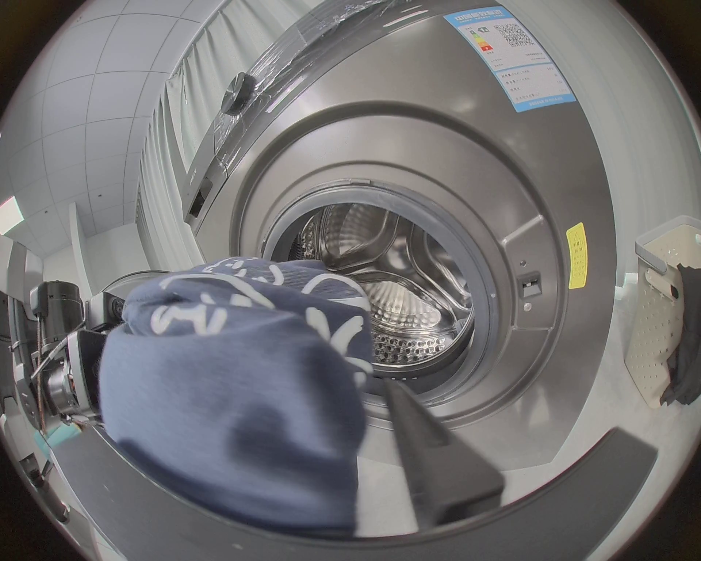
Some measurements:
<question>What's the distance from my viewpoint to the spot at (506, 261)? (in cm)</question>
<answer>~13.4 cm</answer>
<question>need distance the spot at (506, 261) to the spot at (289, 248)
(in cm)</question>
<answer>~27.4 cm</answer>
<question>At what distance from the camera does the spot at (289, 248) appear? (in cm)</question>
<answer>~28.3 cm</answer>
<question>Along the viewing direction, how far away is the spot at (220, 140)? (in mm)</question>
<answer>~193 mm</answer>
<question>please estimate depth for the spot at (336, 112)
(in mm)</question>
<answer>~138 mm</answer>
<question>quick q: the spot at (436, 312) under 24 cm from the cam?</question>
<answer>no</answer>
